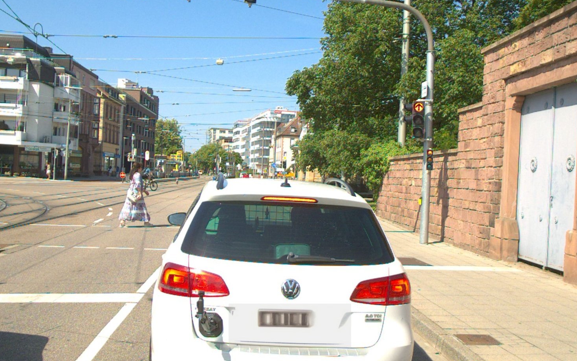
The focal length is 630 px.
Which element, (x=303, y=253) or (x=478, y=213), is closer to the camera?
(x=303, y=253)

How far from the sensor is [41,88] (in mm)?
69305

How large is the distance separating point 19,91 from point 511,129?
66588 mm

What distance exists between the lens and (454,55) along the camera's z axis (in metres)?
20.3

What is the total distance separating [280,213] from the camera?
3.89m

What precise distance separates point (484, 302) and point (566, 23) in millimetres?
4671

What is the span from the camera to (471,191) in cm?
1357

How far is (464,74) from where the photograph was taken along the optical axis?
19.6 meters

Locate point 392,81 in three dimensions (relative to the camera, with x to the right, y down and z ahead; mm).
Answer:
(4390, -3984, 27013)

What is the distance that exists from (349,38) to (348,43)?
2.06 ft

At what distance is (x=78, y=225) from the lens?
1673cm

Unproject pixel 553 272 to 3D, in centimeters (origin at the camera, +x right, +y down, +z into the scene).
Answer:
(418, 139, 1022)

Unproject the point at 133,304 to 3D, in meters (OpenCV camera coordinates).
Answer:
(-1.70, 1.30, 6.93)

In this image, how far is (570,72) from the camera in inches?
383

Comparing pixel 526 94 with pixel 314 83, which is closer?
pixel 526 94

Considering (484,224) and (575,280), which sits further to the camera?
(484,224)

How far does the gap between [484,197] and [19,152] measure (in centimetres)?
6553

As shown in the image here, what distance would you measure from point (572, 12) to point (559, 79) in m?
0.98

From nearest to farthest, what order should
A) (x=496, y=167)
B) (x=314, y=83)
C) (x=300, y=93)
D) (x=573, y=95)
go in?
(x=573, y=95) < (x=496, y=167) < (x=314, y=83) < (x=300, y=93)

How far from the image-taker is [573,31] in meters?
9.48

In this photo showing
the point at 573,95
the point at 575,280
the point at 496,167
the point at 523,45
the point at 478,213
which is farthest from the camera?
the point at 478,213

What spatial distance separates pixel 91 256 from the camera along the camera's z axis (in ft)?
35.6

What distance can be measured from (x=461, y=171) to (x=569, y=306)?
285 inches
